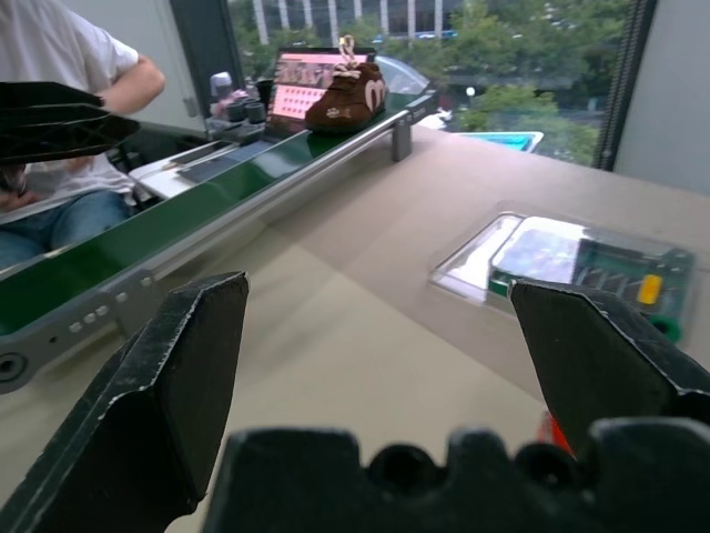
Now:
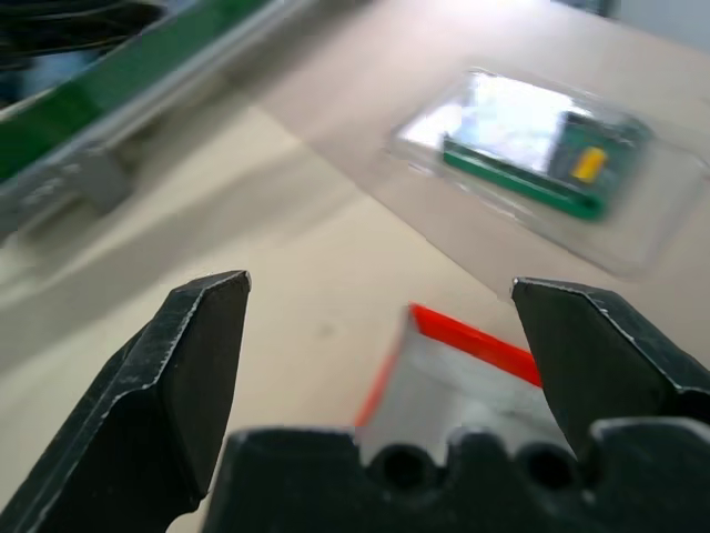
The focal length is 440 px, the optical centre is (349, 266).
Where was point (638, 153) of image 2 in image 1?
[689, 280]
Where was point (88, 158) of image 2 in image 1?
[137, 288]
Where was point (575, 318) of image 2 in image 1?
on the gripper
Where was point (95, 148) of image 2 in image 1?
[146, 279]
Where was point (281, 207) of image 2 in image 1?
[329, 340]
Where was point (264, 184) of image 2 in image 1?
[310, 318]
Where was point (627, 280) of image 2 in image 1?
out of view
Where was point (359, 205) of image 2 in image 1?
[413, 337]
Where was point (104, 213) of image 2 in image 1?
hidden
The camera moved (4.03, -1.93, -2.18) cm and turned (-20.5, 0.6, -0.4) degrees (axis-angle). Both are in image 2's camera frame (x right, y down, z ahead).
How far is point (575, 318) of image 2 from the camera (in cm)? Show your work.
Same point in image 1: it moves with the camera, so can't triangulate
Depth ≈ 7.8 cm
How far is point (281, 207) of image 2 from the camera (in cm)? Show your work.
Same point in image 1: (329, 340)
Lens distortion: small
Without the rotation = (329, 340) rotated by (20.5, -0.6, 0.4) degrees = (324, 181)
Disparity in x = 324 - 281 = 43 px
Pixels from centre = 324 - 349 = -25 px
Depth = (focal length * move right - pixels from centre * move ahead) / disparity = (440 * 4.03 - (-25) * (-2.18)) / 43 = (1773.2 - 54.5) / 43 = 1718.7 / 43 = 40.0 cm
